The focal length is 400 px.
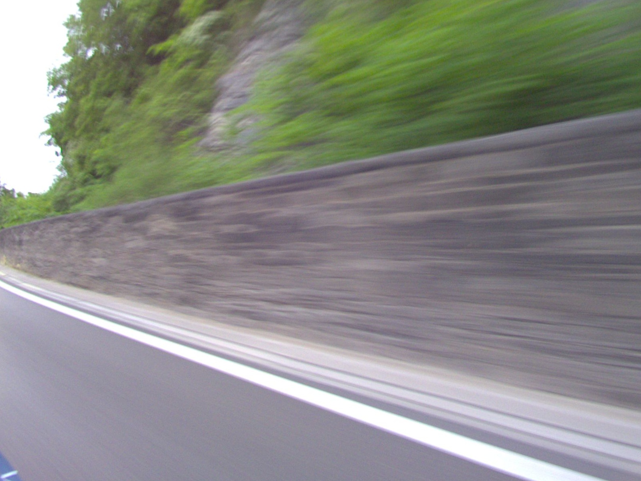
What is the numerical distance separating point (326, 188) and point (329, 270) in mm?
1139

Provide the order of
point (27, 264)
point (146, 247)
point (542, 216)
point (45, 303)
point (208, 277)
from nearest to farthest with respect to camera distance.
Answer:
point (542, 216) → point (208, 277) → point (146, 247) → point (45, 303) → point (27, 264)

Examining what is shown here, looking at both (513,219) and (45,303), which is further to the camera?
(45,303)

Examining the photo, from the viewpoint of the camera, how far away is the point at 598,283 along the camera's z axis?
12.4 feet

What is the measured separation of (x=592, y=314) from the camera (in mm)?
3766

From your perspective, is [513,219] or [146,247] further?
[146,247]

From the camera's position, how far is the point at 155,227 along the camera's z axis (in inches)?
362

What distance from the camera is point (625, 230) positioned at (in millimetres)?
3661

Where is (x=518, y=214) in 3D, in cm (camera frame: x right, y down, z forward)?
(197, -26, 416)

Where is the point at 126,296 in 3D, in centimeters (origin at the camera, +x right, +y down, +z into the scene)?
(-511, 144, 1025)

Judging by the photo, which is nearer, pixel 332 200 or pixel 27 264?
pixel 332 200

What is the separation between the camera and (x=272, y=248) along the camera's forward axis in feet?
21.1

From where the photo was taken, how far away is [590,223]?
12.5ft

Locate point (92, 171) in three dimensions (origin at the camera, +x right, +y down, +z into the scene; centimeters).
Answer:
(-1735, -508, 2950)

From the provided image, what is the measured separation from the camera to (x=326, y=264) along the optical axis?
225 inches

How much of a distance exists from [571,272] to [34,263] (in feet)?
68.4

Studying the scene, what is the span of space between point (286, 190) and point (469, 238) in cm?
291

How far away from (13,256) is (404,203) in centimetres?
2708

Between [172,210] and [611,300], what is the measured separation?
304 inches

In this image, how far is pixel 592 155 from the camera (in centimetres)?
383

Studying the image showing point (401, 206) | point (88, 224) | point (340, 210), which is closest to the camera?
point (401, 206)

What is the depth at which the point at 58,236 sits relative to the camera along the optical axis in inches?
584

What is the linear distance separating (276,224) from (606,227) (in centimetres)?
420
